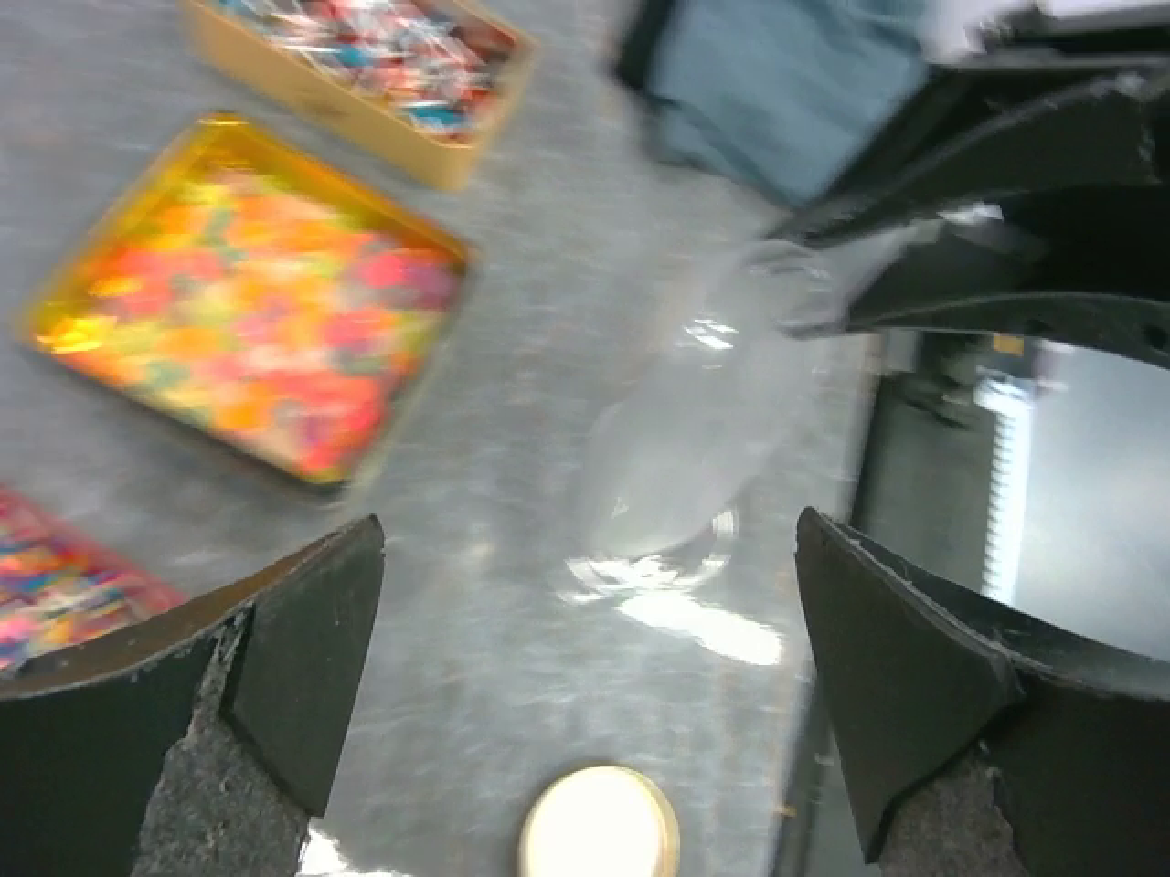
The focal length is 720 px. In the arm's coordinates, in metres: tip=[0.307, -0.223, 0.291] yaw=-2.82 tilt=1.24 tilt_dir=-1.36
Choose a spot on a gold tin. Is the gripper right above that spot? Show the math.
Gold tin: pixel (222, 141)
Spot straight below the gripper: (446, 634)
Offset right in the picture ≈ -0.150 m
Offset up in the picture ≈ 0.274 m
Picture right, in the arm's axes = (cos(yaw), sin(yaw)) = (cos(-2.82), sin(-2.82)) = (-0.949, -0.316)
Picture up, in the arm's axes = (-sin(yaw), cos(yaw)) = (0.316, -0.949)
Move = offset right × picture right + offset up × picture up = -0.150 × (-0.949, -0.316) + 0.274 × (0.316, -0.949) = (0.229, -0.213) m
New position = tip + move = (0.307, -0.223) + (0.229, -0.213) = (0.536, -0.436) m
Distance to move = √(0.229² + (-0.213)²) = 0.313 m
Lined up (within 0.02 m)? 0.313 ≥ 0.02, so no
